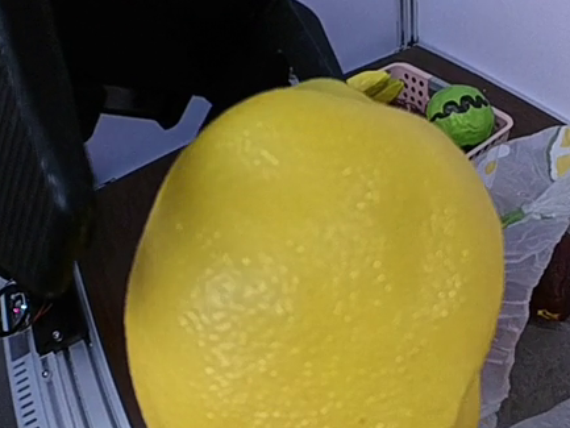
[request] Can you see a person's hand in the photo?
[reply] No, there is no hand in view.
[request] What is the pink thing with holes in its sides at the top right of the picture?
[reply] A plastic basket
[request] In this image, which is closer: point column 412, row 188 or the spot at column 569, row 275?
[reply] point column 412, row 188
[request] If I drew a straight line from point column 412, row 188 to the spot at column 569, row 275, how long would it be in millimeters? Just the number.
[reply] 391
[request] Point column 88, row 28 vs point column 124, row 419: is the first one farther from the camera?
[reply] no
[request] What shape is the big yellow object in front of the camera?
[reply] Rounded, like an oval
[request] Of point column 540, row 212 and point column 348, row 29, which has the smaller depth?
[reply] point column 540, row 212
